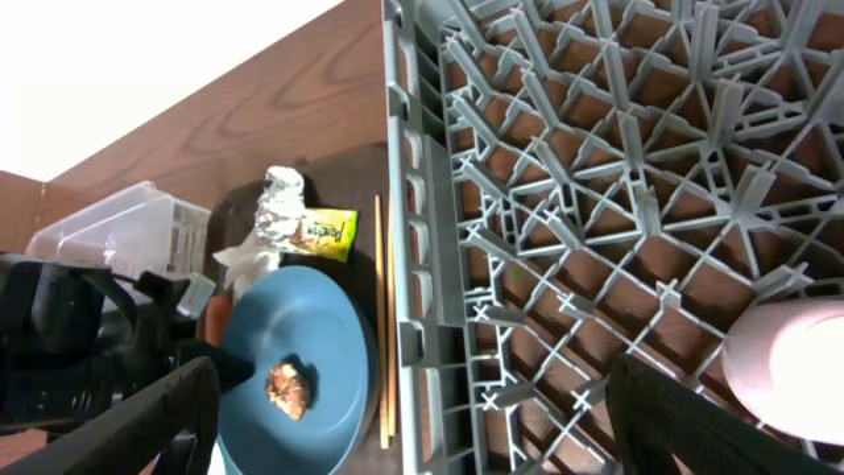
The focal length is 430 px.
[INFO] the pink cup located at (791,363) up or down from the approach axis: down
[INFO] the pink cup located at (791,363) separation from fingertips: 17.6 centimetres
